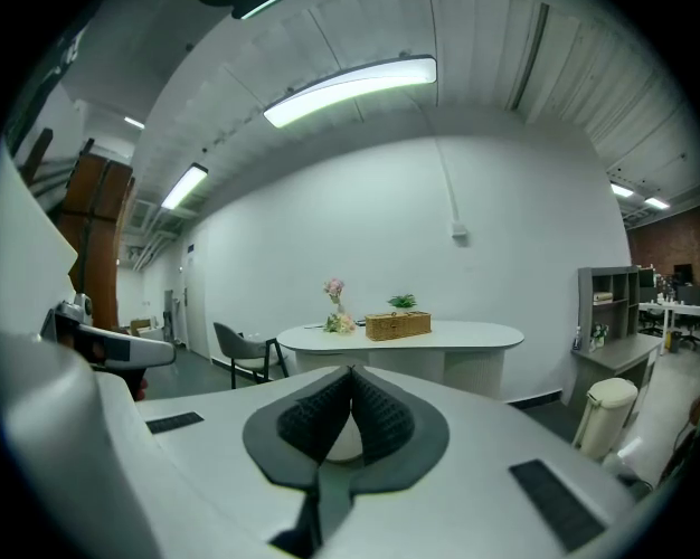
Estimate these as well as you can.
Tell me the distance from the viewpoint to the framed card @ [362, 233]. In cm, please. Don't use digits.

No framed card visible.

